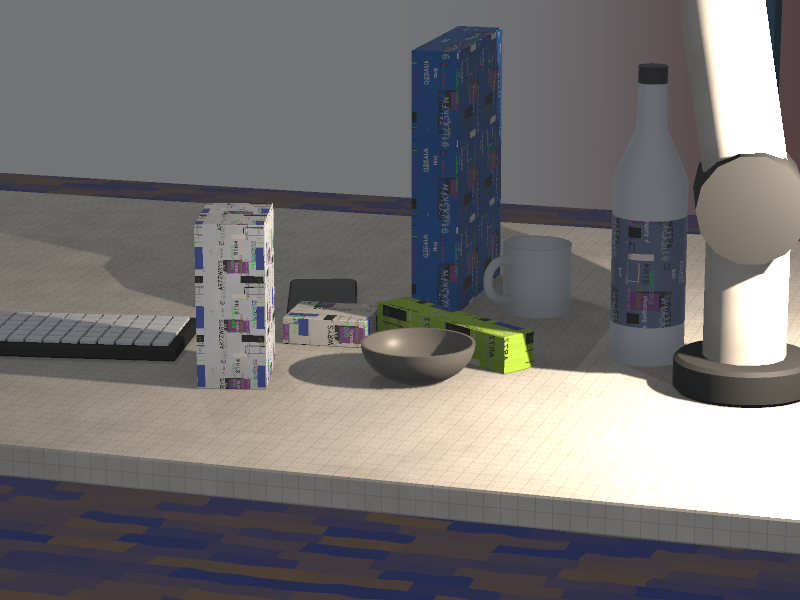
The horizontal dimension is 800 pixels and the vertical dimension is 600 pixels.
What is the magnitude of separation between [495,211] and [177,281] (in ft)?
1.234

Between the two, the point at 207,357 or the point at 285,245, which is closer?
the point at 207,357

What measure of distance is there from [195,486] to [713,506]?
46.2cm

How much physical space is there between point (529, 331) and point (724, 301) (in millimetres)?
219

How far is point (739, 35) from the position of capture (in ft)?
7.605

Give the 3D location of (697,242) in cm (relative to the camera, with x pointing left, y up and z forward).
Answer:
(-36.8, 7.1, 307.7)

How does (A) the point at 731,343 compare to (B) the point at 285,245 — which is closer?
(A) the point at 731,343

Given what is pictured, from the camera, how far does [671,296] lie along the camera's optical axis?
2508 mm

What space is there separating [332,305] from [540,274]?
23.2 cm

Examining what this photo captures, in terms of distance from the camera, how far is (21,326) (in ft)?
8.562

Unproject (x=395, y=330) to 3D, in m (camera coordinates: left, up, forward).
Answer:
(0.005, -0.031, 2.515)

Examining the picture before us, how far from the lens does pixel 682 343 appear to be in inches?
99.90

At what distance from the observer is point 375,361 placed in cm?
243.6

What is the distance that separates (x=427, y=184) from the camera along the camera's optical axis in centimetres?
269.7

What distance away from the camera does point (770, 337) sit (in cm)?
239.0

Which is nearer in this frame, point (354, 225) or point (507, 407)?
point (507, 407)

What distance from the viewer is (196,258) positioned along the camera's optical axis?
2408mm

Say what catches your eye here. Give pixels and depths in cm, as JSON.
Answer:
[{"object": "mug", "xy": [533, 277], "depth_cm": 270.0}, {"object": "bowl", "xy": [418, 354], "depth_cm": 251.5}]
